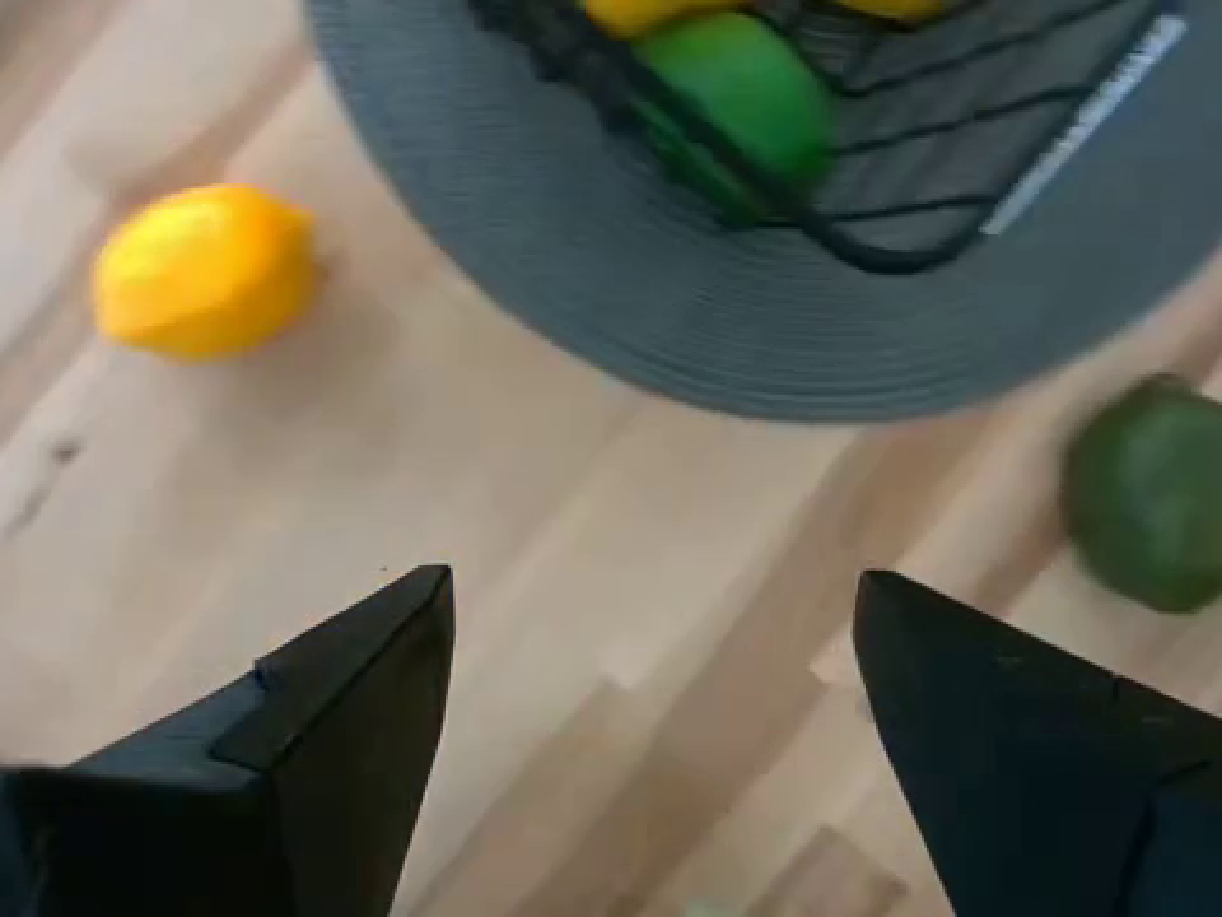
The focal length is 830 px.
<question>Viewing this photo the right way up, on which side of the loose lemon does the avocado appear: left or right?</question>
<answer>Right</answer>
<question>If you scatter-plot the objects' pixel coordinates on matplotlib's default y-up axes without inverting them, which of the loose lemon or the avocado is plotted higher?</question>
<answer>The avocado</answer>
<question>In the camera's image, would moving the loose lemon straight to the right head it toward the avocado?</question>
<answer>Yes</answer>
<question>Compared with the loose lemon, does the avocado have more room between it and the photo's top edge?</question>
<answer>Yes</answer>
